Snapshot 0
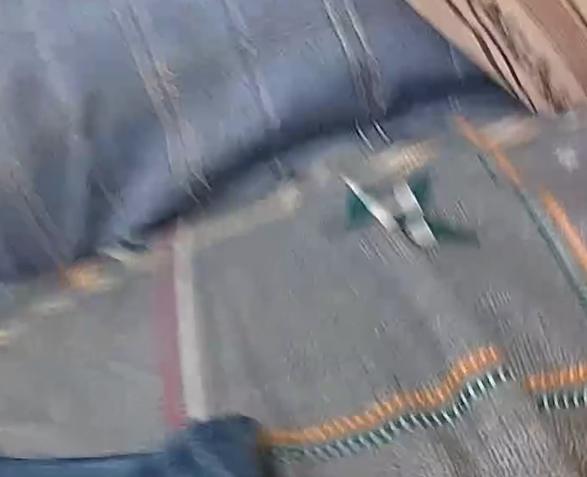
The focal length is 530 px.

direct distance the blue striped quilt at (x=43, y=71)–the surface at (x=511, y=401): 42.2 centimeters
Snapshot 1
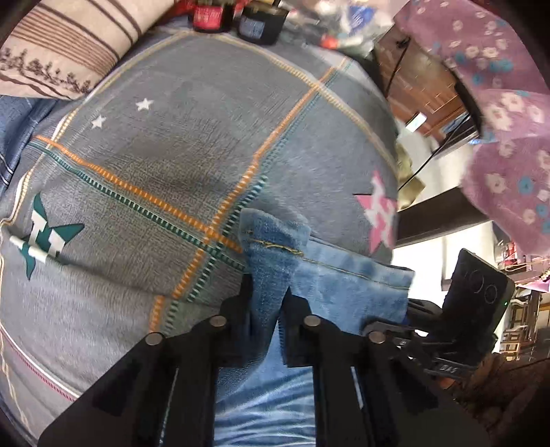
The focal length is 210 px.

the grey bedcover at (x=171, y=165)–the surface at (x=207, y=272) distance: 8.4 centimeters
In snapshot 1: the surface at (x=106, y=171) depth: 12.9 centimeters
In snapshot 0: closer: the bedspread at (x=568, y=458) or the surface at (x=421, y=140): the bedspread at (x=568, y=458)
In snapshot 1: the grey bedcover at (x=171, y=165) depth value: 14.5 centimeters
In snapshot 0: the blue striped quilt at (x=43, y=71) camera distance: 40.5 centimeters
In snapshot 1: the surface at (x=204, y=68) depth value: 17.6 centimeters
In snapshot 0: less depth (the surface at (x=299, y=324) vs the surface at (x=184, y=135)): the surface at (x=299, y=324)
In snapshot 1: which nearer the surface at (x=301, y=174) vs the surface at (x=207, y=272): the surface at (x=207, y=272)
